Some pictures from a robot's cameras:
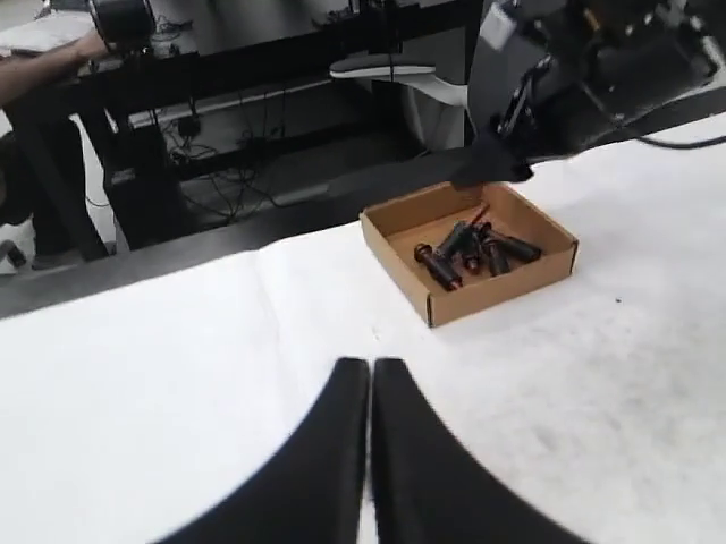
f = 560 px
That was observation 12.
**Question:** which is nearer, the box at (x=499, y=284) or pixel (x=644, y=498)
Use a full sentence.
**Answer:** Between the box at (x=499, y=284) and pixel (x=644, y=498), the lens is nearest to pixel (x=644, y=498).

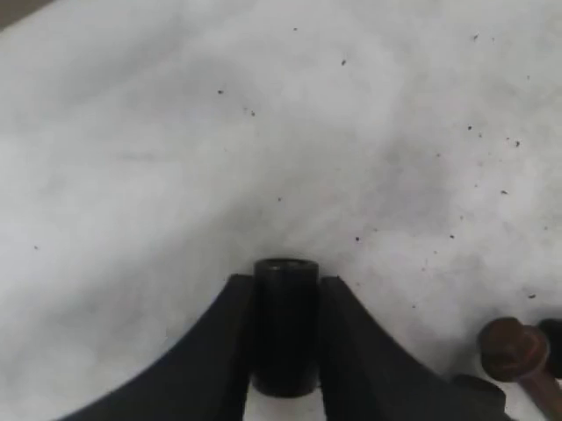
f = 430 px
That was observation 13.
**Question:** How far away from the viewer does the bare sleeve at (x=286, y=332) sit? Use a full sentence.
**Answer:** The depth of the bare sleeve at (x=286, y=332) is 0.107 m.

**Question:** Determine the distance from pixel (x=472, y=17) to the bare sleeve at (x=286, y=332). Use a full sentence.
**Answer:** Between pixel (x=472, y=17) and the bare sleeve at (x=286, y=332), the distance is 0.117 m.

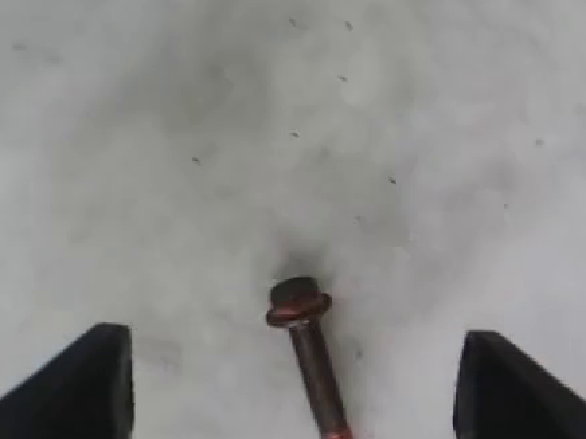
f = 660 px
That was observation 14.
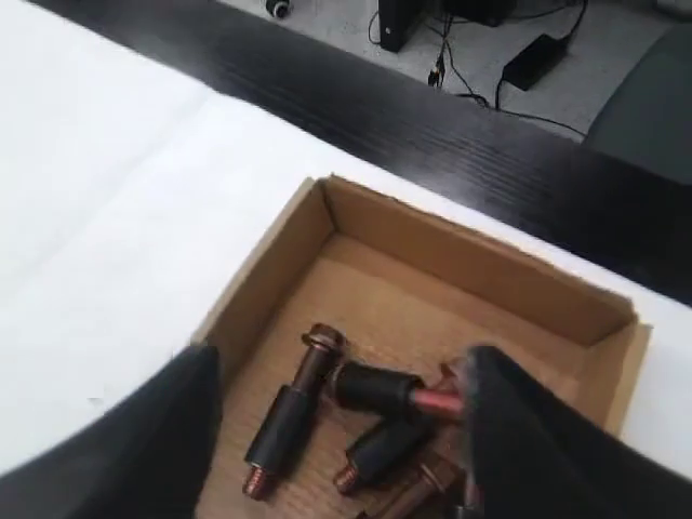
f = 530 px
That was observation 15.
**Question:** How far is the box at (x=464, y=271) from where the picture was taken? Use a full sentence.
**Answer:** The camera's distance to the box at (x=464, y=271) comes out to 0.242 m.

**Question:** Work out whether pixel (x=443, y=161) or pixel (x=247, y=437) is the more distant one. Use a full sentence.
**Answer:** Of pixel (x=443, y=161) and pixel (x=247, y=437), the camera is farther from pixel (x=443, y=161).

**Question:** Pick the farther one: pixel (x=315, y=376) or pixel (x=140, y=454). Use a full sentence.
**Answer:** Between pixel (x=315, y=376) and pixel (x=140, y=454), the one lying at greater depth is pixel (x=315, y=376).

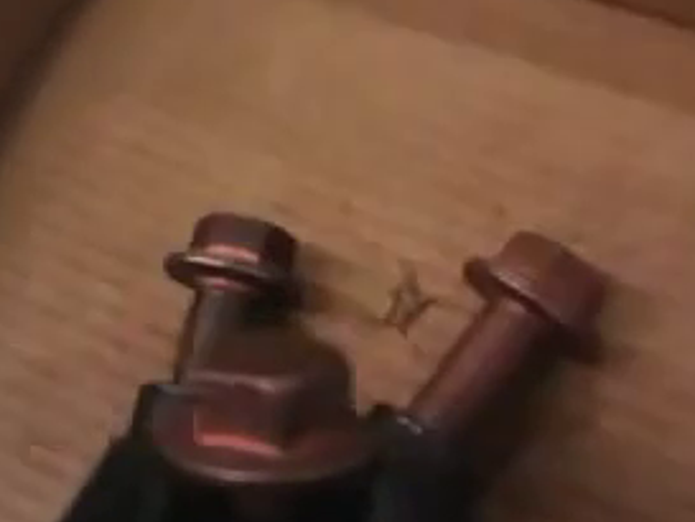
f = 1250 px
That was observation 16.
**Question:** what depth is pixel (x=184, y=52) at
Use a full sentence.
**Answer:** The range from the camera to pixel (x=184, y=52) is 0.210 m.

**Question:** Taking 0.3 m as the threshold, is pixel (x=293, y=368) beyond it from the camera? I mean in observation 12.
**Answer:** yep

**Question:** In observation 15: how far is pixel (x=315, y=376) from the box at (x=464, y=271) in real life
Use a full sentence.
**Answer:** Between the box at (x=464, y=271) and pixel (x=315, y=376), the distance is 0.082 m.

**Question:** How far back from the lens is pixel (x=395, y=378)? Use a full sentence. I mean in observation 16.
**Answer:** From the lens, pixel (x=395, y=378) is about 0.185 m away.

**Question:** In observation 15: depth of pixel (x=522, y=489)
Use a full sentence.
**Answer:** Pixel (x=522, y=489) appears at a camera distance of 0.089 m.

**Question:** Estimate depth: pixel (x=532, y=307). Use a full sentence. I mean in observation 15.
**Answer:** The picture puts pixel (x=532, y=307) at a depth of 0.234 m.

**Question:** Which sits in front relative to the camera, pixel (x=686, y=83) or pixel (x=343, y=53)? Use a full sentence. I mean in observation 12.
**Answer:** In the comparison between pixel (x=686, y=83) and pixel (x=343, y=53), the closer to the camera is pixel (x=686, y=83).

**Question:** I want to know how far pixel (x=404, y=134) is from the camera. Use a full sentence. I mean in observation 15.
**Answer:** Judging by eye, pixel (x=404, y=134) is 0.305 m from the camera.

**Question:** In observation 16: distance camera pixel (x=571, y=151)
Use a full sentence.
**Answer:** The camera's distance to pixel (x=571, y=151) comes out to 0.193 m.

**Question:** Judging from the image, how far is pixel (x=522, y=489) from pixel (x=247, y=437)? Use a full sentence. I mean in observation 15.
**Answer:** The actual distance between pixel (x=522, y=489) and pixel (x=247, y=437) is close to 0.162 m.

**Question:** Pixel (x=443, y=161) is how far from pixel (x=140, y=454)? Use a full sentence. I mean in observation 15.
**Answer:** The straight-line distance between pixel (x=140, y=454) and pixel (x=443, y=161) is 0.246 m.

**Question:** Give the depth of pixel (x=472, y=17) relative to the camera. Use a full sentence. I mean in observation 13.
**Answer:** The estimated depth of pixel (x=472, y=17) from the camera is 0.144 m.

